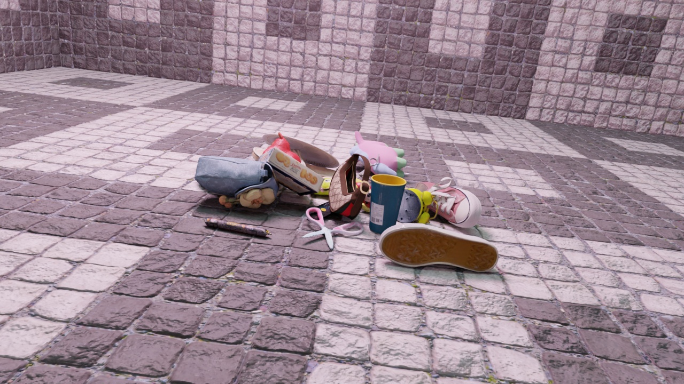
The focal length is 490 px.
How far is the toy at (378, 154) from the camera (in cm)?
153.3
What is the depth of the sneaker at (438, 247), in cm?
97.7
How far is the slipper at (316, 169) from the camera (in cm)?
139.7
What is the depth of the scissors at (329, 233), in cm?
106.8
